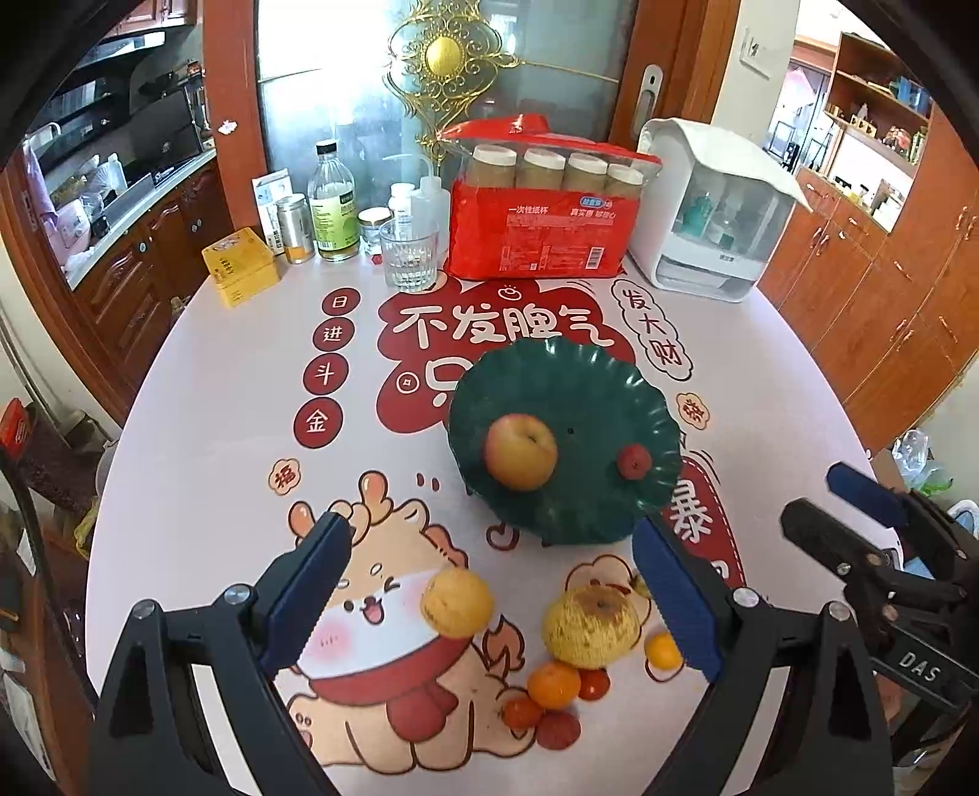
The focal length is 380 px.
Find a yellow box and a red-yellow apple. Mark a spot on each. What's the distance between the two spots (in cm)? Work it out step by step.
Yellow box: at (243, 253), depth ≈ 46.8 cm
Red-yellow apple: at (518, 449), depth ≈ 29.8 cm
Offset in the image plane ≈ 50.4 cm
Depth offset = 46.8 - 29.8 = 17.0 cm
Distance = sqrt(offset in the image plane^2 + depth offset^2) = sqrt(50.4^2 + 17.0^2) = 53.2 cm
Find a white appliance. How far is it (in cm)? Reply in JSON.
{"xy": [719, 202], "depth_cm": 43.8}
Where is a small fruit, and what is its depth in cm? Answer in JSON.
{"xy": [555, 684], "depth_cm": 21.3}
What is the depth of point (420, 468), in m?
0.344
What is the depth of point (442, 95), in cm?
43.1
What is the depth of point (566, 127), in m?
0.495
